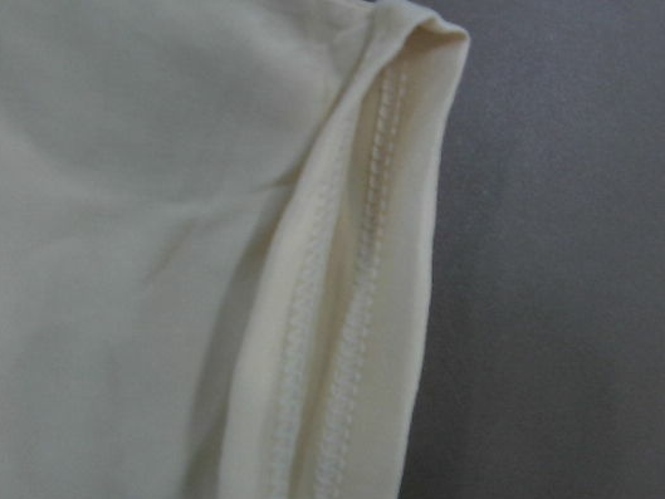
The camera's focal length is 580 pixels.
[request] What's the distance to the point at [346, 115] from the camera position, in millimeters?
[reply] 155 millimeters.
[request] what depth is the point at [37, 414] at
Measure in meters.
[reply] 0.144 meters.
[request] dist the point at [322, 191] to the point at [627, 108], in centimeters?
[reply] 9.8 centimeters.
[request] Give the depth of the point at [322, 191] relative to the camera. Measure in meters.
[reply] 0.153 meters.
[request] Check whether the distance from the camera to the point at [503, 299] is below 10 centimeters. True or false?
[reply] False.
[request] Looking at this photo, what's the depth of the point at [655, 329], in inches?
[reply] 6.5 inches.
